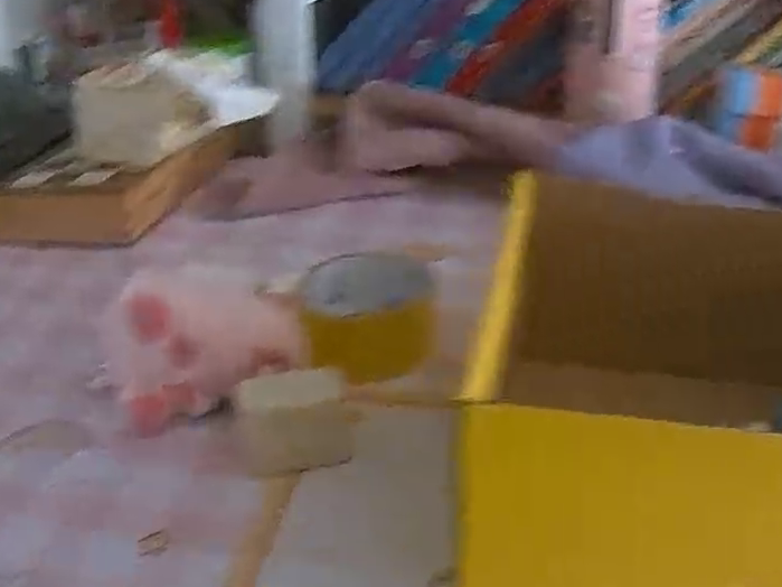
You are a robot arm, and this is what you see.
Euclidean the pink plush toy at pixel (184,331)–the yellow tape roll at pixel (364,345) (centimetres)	10.2
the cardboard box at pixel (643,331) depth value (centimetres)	47.3
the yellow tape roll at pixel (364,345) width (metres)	0.075
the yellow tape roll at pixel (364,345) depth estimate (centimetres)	45.8
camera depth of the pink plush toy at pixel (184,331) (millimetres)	401
